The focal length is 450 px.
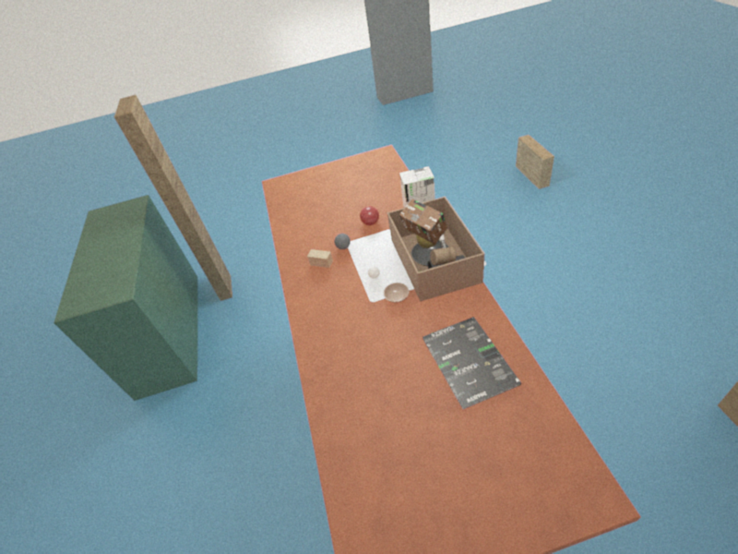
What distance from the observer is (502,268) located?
8.239 feet

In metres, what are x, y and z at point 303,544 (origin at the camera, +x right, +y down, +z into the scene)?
(-0.249, 1.006, 1.682)

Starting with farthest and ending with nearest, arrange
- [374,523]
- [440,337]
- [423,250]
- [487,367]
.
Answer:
[423,250] > [440,337] > [487,367] > [374,523]

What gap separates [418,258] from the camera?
56.58 inches

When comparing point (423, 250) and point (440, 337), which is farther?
point (423, 250)

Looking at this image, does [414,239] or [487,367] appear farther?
[414,239]

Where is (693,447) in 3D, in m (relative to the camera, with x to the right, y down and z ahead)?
(1.249, 0.656, 1.720)

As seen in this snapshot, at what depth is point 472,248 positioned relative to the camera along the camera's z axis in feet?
4.373

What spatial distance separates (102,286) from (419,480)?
1605mm

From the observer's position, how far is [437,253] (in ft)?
4.189

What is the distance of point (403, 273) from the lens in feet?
4.643

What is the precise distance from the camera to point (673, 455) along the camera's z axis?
1.709m

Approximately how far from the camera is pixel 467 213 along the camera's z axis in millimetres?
2886

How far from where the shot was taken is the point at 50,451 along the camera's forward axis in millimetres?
2114

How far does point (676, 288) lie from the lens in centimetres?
224.4

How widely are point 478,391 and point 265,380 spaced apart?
139.3cm

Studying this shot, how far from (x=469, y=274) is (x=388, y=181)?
65.2cm

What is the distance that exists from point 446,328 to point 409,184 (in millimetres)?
523

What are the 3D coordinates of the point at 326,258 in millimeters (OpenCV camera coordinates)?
(-140, -59, 1455)

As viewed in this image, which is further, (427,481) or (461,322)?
(461,322)

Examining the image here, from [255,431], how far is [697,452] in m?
1.800

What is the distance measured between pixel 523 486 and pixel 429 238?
0.708 meters

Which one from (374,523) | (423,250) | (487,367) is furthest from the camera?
(423,250)
